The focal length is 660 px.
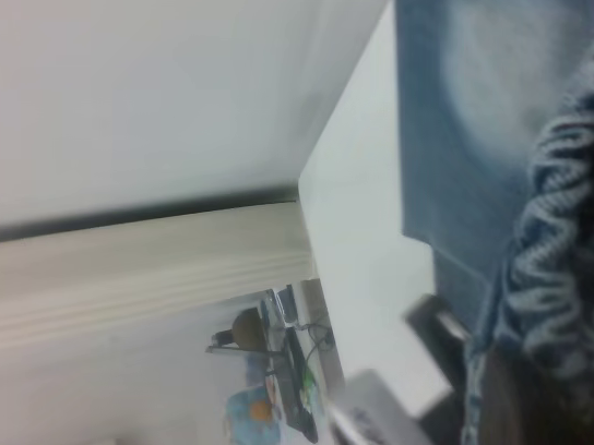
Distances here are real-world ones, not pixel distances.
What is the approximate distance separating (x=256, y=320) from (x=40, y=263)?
155.1 cm

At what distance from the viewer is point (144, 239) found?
1016 millimetres

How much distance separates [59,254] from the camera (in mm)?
976

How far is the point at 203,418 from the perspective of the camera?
2.77 meters

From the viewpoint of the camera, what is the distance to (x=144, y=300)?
1004 mm

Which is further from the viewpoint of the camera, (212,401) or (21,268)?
(212,401)

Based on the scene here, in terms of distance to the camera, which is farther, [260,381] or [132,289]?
[260,381]

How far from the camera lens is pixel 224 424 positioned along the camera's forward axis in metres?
2.78

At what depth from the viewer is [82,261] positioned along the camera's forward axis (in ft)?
3.23

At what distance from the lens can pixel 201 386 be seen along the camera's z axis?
277.2 cm

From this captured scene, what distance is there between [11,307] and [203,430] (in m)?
1.97

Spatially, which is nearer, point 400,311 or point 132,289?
point 400,311

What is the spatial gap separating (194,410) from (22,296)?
6.352ft

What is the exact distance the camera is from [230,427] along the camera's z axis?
265.7 centimetres

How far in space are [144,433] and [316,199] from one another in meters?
2.13

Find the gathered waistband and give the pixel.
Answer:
[580,232]

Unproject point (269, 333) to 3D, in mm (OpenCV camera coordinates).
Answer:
(-98, 391, 2339)

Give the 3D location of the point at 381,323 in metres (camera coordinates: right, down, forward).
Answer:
(0.095, 0.113, 0.746)
